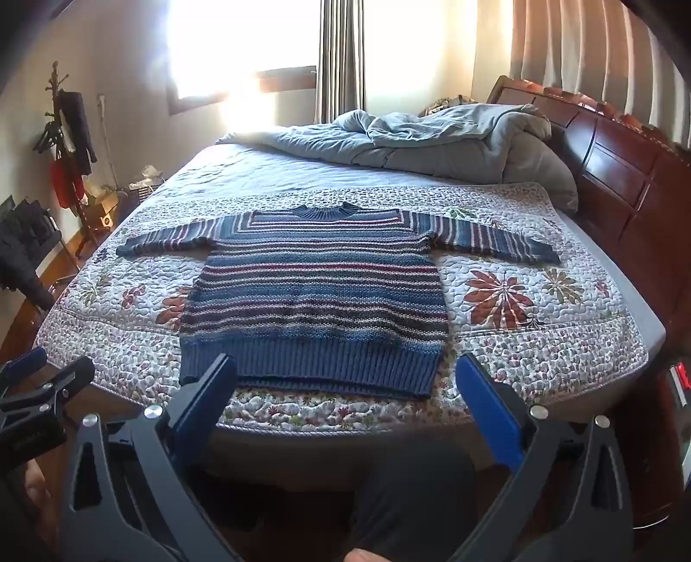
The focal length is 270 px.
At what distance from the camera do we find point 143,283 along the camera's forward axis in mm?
495

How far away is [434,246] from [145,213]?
1.069 metres

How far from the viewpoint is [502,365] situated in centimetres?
36.8

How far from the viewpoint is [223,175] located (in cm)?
109.4

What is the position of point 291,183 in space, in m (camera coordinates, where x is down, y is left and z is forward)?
(-0.397, 0.220, 0.989)

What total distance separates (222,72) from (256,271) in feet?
7.179

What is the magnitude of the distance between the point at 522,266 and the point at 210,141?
2.467 metres

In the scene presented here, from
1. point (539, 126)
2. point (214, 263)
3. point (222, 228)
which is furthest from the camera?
point (539, 126)

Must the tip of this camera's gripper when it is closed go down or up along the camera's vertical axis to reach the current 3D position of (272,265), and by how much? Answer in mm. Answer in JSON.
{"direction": "up", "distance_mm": 76}

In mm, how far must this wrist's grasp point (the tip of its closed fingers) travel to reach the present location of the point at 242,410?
288

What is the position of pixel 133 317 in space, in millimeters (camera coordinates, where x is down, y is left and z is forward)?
(72, 461, 431)

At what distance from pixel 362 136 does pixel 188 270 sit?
1.018 meters

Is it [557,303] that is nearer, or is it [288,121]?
[557,303]

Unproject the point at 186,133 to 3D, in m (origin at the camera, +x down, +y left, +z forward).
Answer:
(-1.366, 1.461, 1.802)

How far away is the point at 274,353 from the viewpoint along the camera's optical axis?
395mm

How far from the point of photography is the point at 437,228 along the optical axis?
2.127 feet

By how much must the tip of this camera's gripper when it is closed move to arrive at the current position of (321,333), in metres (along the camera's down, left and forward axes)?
(0.044, 0.043, 0.292)

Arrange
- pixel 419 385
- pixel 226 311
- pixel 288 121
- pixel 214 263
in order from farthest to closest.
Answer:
pixel 288 121 → pixel 214 263 → pixel 226 311 → pixel 419 385

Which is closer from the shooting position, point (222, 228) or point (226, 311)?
point (226, 311)

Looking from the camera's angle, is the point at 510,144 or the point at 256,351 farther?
the point at 510,144

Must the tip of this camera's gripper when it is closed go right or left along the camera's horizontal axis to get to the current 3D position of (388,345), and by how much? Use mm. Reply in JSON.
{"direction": "right", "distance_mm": 64}

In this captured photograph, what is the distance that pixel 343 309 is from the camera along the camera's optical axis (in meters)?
0.453

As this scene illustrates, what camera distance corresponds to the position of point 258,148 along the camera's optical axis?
134.9cm

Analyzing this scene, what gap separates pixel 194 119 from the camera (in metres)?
1.735

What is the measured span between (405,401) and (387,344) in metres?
0.096

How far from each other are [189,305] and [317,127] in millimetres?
1352

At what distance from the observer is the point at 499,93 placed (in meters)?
1.238
